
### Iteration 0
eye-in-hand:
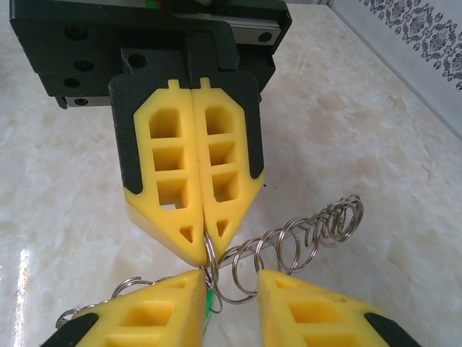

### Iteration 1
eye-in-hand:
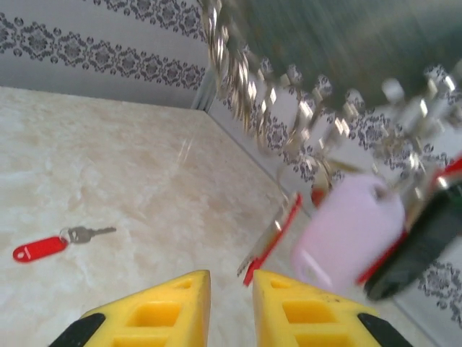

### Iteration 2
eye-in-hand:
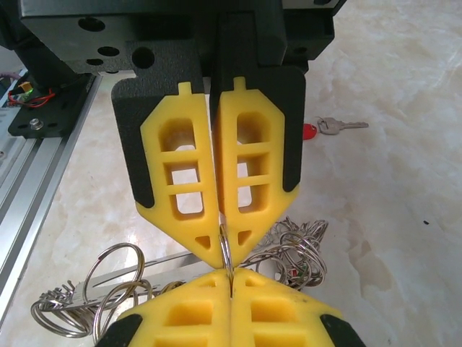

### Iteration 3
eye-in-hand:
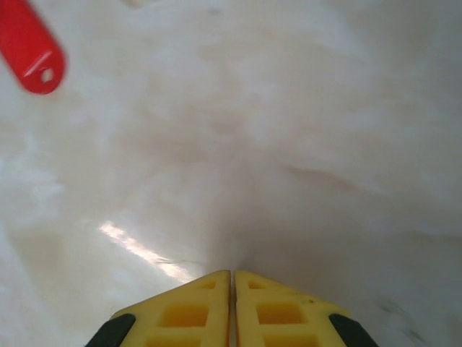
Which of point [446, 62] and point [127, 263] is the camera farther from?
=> I think point [127, 263].
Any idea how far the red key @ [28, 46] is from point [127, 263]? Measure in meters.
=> I get 0.096 meters.
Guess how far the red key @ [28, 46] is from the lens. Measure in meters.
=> Looks like 0.114 meters.
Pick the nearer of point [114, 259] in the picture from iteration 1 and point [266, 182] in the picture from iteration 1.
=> It looks like point [114, 259] in the picture from iteration 1 is nearer.
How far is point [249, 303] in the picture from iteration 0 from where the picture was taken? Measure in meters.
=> Looks like 0.264 meters.
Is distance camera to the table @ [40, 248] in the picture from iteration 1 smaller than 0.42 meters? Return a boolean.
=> True
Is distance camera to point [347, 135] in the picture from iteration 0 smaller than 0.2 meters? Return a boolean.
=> False
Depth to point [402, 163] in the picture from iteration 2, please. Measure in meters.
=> Depth: 0.276 meters.
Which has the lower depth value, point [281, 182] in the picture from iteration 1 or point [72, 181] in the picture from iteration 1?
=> Point [72, 181] in the picture from iteration 1, by the look of it.
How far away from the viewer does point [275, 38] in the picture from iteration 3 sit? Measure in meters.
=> Maybe 0.093 meters.
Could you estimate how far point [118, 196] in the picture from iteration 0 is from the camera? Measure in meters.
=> The camera is 0.305 meters from point [118, 196] in the picture from iteration 0.
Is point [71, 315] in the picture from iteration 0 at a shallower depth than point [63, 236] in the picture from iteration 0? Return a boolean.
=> True
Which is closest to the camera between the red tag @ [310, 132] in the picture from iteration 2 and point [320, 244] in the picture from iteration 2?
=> Pretty sure it's point [320, 244] in the picture from iteration 2.
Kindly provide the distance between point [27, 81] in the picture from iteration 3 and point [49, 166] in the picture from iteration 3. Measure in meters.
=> They're about 0.036 meters apart.
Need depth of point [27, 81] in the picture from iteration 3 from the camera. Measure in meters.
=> Maybe 0.114 meters.
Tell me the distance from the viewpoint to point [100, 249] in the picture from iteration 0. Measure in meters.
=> Somewhere near 0.269 meters.
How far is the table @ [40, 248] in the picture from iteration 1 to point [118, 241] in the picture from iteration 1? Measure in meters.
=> The distance is about 0.081 meters.
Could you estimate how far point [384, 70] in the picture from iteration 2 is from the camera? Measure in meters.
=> About 0.365 meters.
